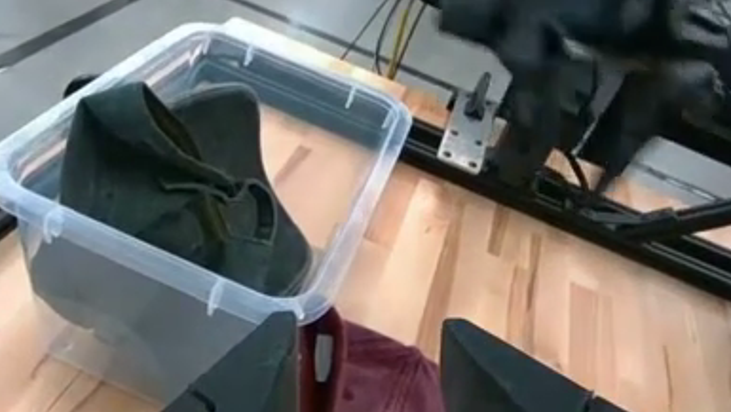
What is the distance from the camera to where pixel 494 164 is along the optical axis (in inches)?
28.29

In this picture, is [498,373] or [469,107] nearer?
[498,373]

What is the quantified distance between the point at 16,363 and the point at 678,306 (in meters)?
0.64

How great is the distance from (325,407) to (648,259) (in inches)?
19.20

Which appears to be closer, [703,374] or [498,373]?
[498,373]

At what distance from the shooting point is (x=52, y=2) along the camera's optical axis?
234.8 centimetres

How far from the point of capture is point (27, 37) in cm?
211.9

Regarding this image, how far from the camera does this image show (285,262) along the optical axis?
44.1 cm

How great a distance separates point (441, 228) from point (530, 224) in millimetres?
127

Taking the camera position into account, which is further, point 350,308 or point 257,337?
point 350,308

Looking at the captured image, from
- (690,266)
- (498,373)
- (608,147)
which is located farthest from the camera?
(690,266)

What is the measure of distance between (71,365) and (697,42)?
40.2cm

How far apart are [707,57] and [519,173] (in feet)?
1.33

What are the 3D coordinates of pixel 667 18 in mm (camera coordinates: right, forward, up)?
(133, 284, 83)

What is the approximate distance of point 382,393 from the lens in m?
0.44

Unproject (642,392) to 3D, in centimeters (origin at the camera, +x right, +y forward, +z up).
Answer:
(24.3, 54.9, -16.4)

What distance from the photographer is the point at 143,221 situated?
36.3 cm

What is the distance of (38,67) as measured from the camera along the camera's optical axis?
2.00 metres

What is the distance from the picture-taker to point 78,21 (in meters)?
2.32

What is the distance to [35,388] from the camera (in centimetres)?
36.7

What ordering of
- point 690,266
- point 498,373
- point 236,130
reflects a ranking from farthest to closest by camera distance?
1. point 690,266
2. point 236,130
3. point 498,373

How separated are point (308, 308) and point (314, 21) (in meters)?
2.71

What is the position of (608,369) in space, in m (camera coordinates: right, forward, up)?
(0.216, 0.558, -0.146)
